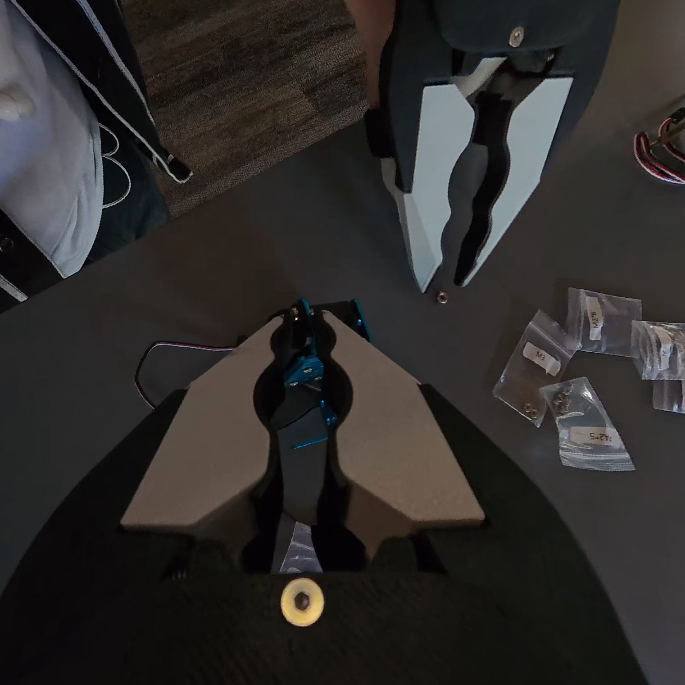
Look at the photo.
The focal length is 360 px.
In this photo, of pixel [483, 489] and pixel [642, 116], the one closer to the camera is pixel [483, 489].
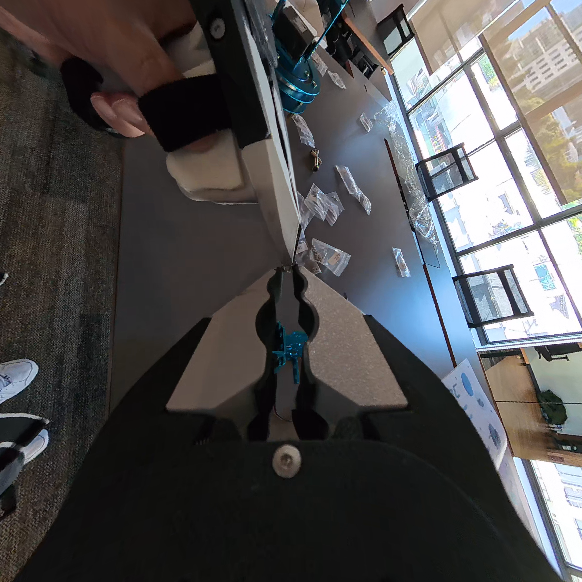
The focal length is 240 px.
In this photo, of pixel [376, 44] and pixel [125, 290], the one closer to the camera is pixel [125, 290].
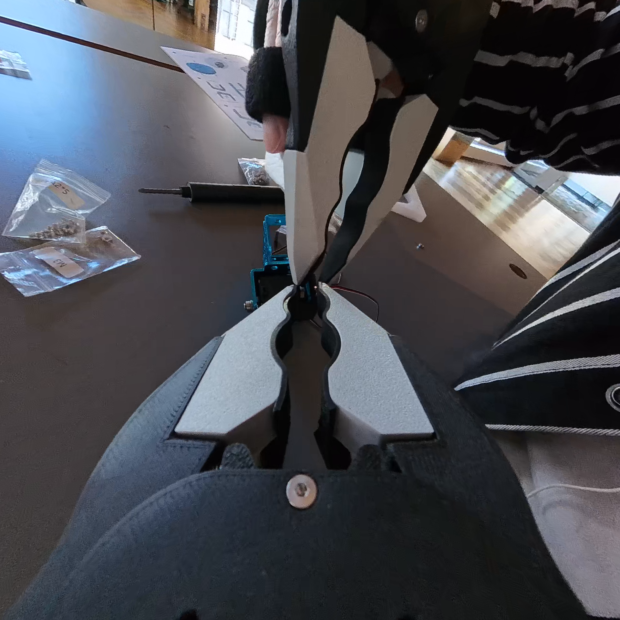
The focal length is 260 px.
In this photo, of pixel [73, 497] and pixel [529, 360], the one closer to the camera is pixel [73, 497].
